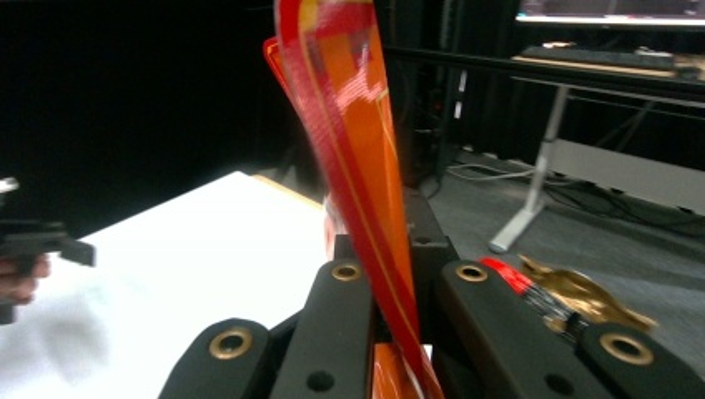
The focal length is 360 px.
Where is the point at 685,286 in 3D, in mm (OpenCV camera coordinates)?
(1239, 326, 1333)

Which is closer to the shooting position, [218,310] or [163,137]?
[218,310]

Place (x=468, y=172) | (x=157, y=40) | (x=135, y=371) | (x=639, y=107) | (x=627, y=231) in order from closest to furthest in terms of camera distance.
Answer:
(x=135, y=371) < (x=157, y=40) < (x=639, y=107) < (x=627, y=231) < (x=468, y=172)

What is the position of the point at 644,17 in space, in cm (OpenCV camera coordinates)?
(109.6, -68.0, 134.6)

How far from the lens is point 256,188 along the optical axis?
74.7 centimetres

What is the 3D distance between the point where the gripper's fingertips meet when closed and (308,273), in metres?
0.440

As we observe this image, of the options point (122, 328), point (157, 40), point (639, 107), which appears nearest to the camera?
point (122, 328)

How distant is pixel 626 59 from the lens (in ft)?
3.813

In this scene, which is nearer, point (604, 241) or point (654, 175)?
point (654, 175)

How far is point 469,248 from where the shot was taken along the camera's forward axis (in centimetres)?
153.5

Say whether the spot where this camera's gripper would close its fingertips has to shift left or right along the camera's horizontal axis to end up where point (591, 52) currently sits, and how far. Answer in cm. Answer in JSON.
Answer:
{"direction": "right", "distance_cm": 81.0}

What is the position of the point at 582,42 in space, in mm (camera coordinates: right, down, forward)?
(970, -658, 1506)

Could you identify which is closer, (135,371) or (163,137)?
(135,371)

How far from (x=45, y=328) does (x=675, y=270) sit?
6.271 ft

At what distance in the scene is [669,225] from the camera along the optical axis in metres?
1.620

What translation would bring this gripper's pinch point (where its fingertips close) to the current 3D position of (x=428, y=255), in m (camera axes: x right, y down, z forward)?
(0.008, 0.006, -0.034)

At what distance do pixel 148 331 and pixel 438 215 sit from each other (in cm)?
146.7

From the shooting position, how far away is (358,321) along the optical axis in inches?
2.37

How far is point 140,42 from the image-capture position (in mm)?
1124

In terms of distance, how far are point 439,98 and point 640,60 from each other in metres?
0.968

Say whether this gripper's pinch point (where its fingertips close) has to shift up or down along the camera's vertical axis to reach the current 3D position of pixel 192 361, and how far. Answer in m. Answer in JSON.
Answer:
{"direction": "down", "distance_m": 0.018}

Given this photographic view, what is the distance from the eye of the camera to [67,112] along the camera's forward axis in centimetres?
103.2

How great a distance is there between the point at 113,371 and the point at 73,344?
7.6cm

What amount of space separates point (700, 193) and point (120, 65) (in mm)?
1992

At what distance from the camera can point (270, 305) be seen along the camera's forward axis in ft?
1.580

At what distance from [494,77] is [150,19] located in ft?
5.443

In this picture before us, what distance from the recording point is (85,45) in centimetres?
100.9
